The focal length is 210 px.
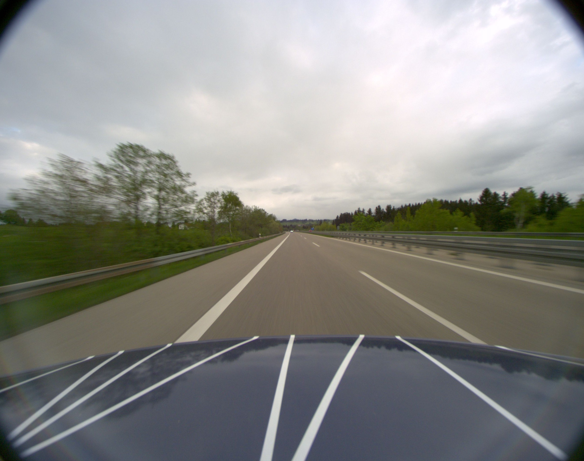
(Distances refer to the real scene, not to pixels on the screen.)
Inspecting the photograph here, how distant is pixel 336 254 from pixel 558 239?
2128 centimetres

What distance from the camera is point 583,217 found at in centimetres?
2019

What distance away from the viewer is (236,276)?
7863mm

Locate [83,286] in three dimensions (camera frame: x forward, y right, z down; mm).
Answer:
(4858, -4960, 1266)

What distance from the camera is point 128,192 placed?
15279 mm

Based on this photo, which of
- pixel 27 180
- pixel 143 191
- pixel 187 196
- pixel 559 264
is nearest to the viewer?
pixel 559 264

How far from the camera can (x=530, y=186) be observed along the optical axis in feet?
97.9

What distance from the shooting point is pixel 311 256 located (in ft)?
41.2

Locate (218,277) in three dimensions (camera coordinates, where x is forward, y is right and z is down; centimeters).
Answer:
(762, -277, 167)

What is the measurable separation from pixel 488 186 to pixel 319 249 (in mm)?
95527

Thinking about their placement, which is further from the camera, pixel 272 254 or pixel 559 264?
pixel 272 254

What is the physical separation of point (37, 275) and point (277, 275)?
9.88 m

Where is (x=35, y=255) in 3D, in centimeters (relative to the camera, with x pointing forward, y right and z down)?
(911, -1145, 99)

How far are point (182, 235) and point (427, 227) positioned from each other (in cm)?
4940

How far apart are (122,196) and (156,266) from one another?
14508 millimetres

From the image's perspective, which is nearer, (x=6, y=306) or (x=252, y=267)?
(x=6, y=306)

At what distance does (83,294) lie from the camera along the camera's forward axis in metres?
5.87

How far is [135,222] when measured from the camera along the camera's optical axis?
1879cm

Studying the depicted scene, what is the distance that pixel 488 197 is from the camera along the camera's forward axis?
76442 mm

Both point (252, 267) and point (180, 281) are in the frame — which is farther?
point (252, 267)

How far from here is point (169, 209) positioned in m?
19.9

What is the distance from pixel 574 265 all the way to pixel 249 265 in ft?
34.5

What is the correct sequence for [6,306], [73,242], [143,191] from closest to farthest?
[6,306]
[73,242]
[143,191]
